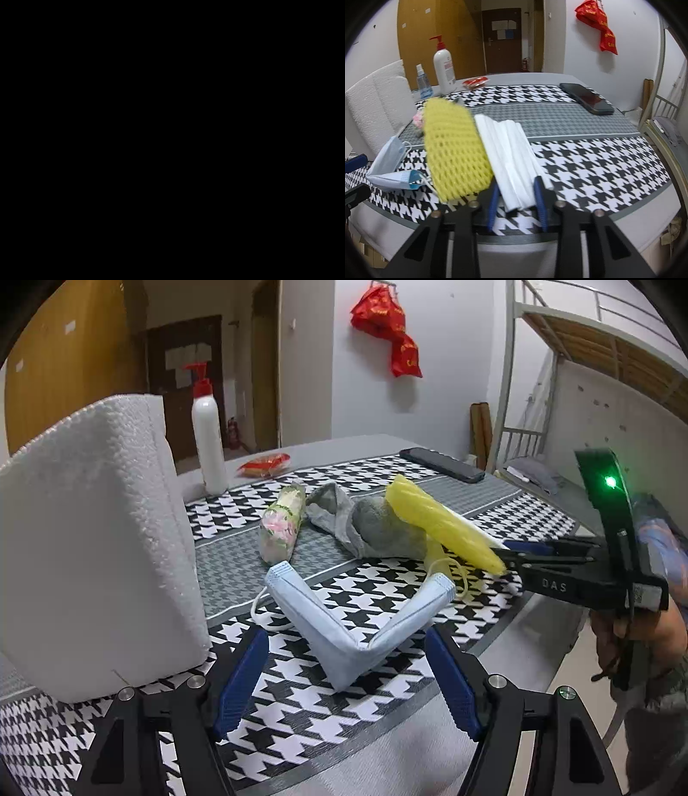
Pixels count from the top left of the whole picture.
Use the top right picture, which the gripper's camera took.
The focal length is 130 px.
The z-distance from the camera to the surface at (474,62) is 224 cm.
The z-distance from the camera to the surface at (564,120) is 22 cm.
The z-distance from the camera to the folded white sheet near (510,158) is 13 cm.
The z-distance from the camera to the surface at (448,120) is 12 cm.
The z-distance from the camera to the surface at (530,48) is 258 cm.
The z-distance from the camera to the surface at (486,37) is 261 cm.
